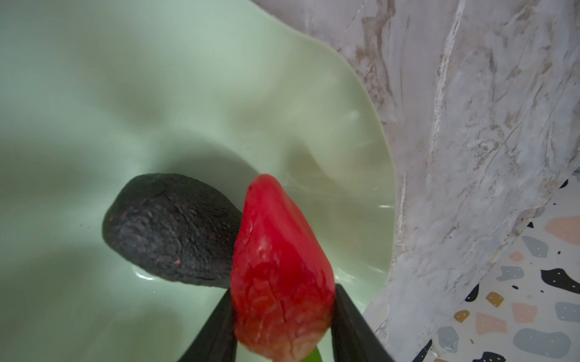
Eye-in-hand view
If the bumpy black avocado located at (169, 228)'s image x-coordinate (increasing rightward) were mistakenly reported using the shiny red plastic strawberry located at (279, 269)'s, would the value be too large or too small? -> too large
After img = np.fliplr(img), which side of the bumpy black avocado located at (169, 228) is the shiny red plastic strawberry located at (279, 269) on, right or left? -> left
